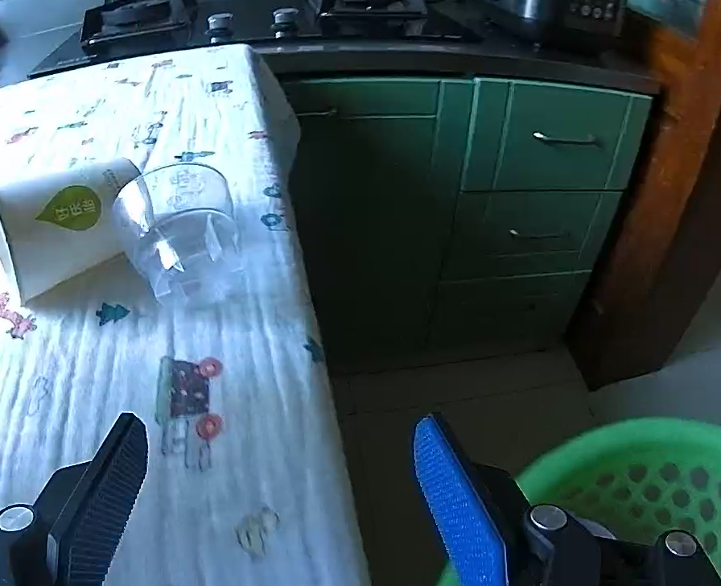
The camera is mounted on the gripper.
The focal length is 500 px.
Roughly how far is the point at (602,328) from the point at (199,556) in the actual scene, in millimetres? Roughly is fine. -> Straight line: 1162 mm.
What's the spatial distance between the point at (153,59) and the point at (392,51), in millimetres? Roughly is fine. -> Just about 340 mm.
How far would I have to move to get from the point at (325,207) to the point at (536,251) in a straight line, in millimetres? Roughly is fine. -> approx 462 mm
does the point at (392,51) sit further than 1000 mm away from the lens
Answer yes or no. -> no
Find the depth of the point at (536,251). I need it in millimetres. Roughly is fine. -> The depth is 988 mm.
Compared to the point at (199,556), how much farther from the lens is the point at (73,158), in millimetres? Roughly is fine. -> The point at (73,158) is farther by 205 mm.
